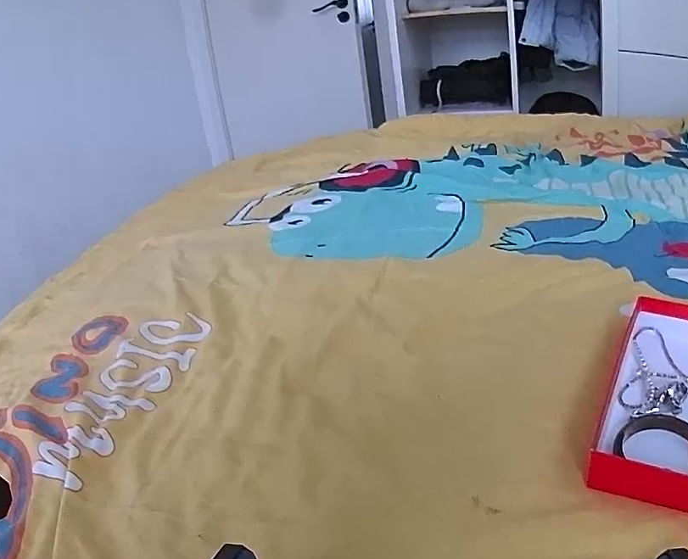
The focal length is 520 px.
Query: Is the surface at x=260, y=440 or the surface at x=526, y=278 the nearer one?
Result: The surface at x=260, y=440 is nearer.
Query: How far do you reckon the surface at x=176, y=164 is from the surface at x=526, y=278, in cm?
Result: Around 224.7 cm, point to point.
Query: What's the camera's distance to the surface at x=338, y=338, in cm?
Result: It's about 52.6 cm away.
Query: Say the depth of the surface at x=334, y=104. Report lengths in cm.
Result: Looks like 224.3 cm.
